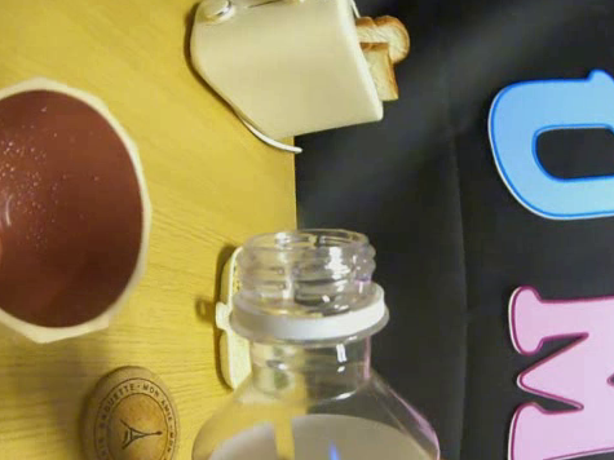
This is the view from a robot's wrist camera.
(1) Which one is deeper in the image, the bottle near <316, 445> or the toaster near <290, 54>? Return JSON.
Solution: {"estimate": "toaster"}
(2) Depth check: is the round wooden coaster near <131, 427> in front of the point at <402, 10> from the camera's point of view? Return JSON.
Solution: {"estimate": true}
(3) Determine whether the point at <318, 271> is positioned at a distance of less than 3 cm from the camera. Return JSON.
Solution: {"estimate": false}
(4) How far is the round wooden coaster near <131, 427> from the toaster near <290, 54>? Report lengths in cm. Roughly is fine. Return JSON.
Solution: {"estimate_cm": 36}
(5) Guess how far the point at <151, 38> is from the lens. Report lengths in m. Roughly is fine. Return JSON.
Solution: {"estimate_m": 0.34}
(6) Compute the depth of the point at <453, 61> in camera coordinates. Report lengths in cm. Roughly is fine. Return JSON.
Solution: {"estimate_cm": 68}
